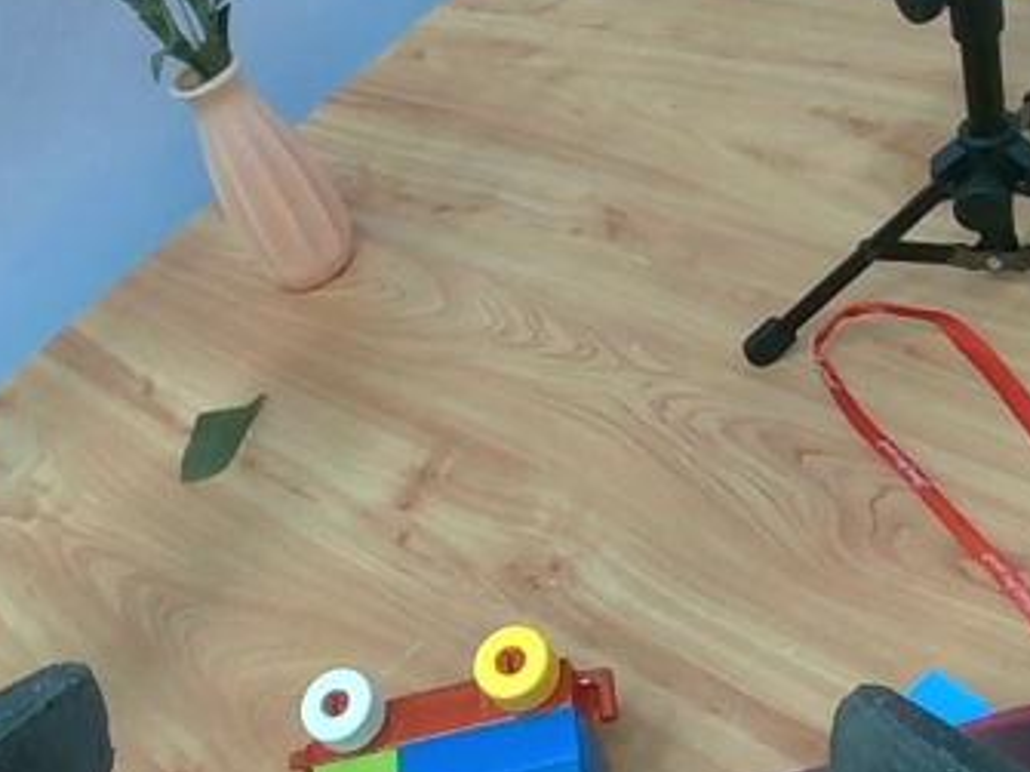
- If the frame stays fixed, which way must the picture move to put the vase at (x=281, y=201) in the centre, left or right?
(1) right (2) left
- 1
- Does the vase at (x=281, y=201) lie within pixel columns 0 to width / 2?
(1) yes (2) no
- 1
